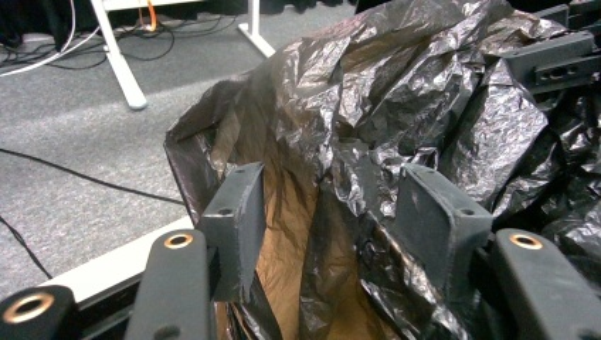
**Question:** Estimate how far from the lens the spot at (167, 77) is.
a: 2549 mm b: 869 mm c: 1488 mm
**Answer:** c

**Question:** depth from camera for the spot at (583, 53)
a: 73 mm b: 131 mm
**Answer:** b

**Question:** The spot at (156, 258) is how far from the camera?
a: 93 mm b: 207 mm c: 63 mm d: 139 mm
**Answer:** c

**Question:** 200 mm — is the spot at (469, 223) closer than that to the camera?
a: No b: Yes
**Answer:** b

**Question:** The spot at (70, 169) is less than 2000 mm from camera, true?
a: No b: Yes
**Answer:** b

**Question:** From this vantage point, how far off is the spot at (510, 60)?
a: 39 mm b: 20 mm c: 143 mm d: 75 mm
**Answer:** c

